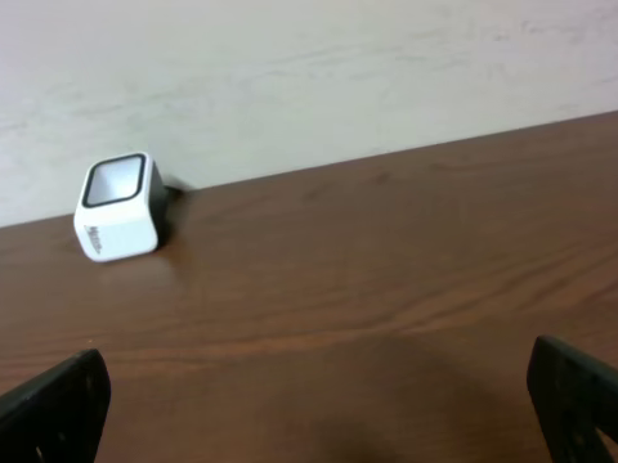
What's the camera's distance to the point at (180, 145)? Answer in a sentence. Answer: Seen from the camera, the point at (180, 145) lies at a depth of 22.9 inches.
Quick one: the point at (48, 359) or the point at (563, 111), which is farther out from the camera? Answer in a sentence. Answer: Comparing the point at (48, 359) and the point at (563, 111), the more distant object is the point at (563, 111).
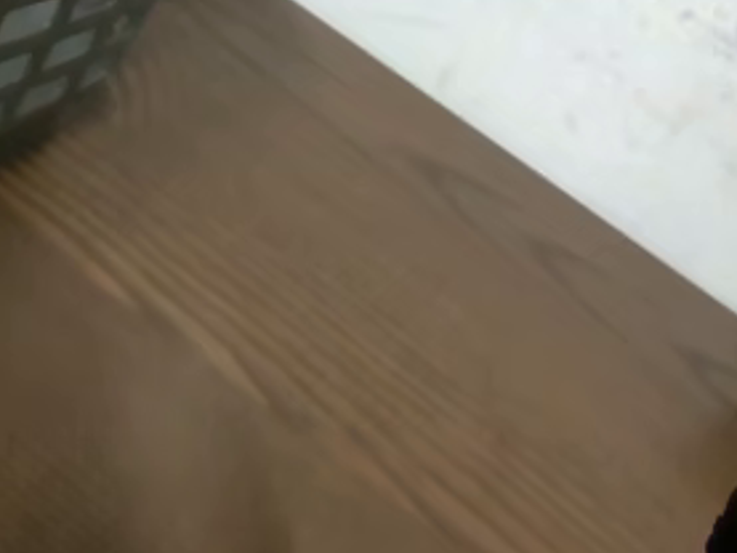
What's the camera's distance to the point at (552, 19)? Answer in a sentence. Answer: Seen from the camera, the point at (552, 19) lies at a depth of 22.5 inches.
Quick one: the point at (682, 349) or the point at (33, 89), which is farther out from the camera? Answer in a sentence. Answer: Comparing the point at (682, 349) and the point at (33, 89), the more distant object is the point at (682, 349).
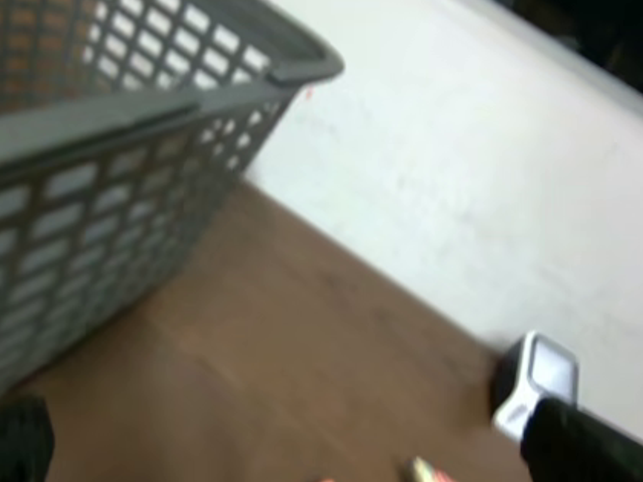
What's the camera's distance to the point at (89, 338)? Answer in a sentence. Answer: Seen from the camera, the point at (89, 338) lies at a depth of 16.5 inches.
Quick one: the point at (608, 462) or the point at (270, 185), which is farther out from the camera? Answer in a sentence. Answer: Comparing the point at (608, 462) and the point at (270, 185), the more distant object is the point at (270, 185).
